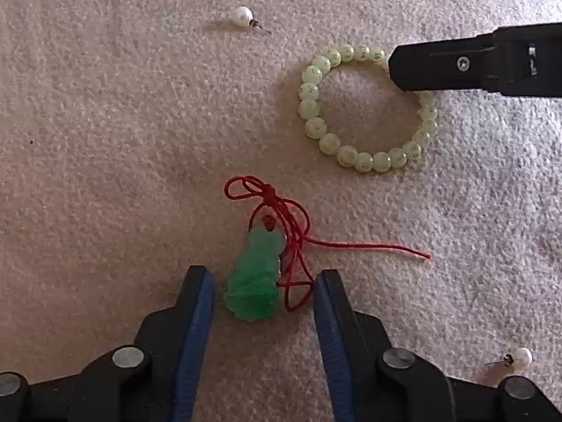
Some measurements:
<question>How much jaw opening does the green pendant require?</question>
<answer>I'd estimate 1.4 cm.</answer>
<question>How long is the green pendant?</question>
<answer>About 3.1 cm, I think.</answer>
